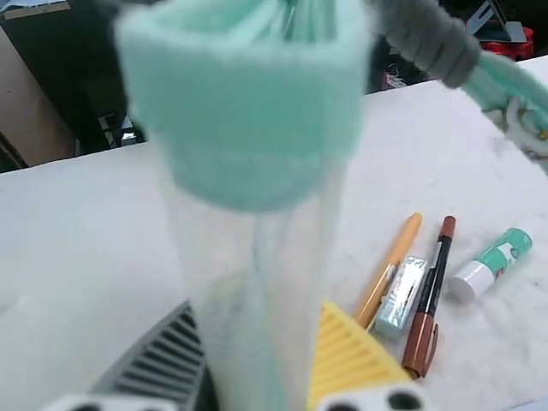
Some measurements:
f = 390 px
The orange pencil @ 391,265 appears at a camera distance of 0.278 m.
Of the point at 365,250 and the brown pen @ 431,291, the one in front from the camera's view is the brown pen @ 431,291.
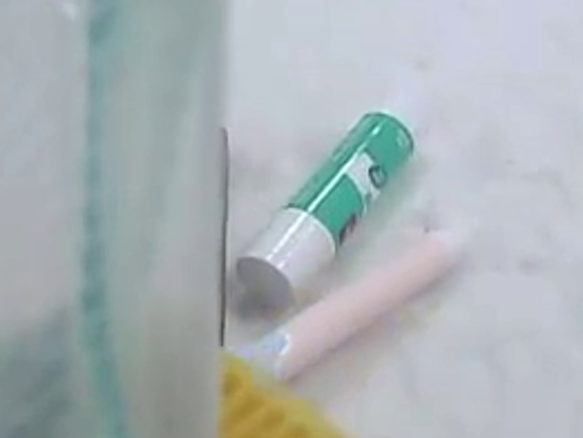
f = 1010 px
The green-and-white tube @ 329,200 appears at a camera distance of 0.295 m.
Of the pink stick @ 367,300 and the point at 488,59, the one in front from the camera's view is the pink stick @ 367,300.
